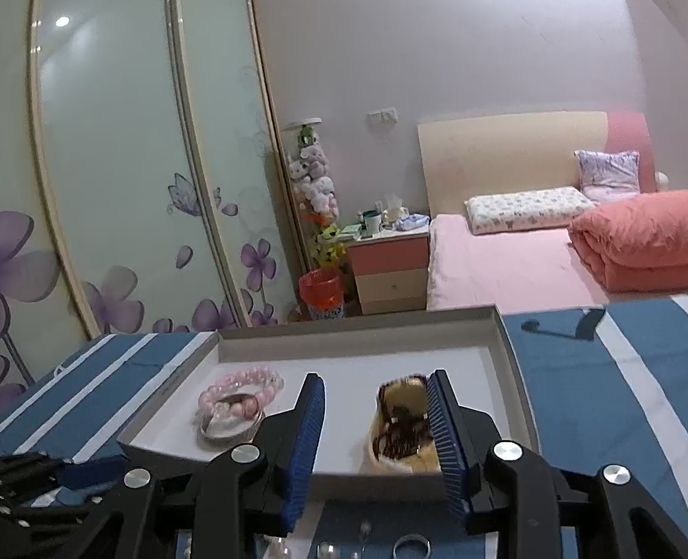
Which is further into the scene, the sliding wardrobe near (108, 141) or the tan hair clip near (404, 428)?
sliding wardrobe

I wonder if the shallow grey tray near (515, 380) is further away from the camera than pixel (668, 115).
no

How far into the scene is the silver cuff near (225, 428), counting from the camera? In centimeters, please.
30.4

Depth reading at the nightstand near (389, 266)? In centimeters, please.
201.1

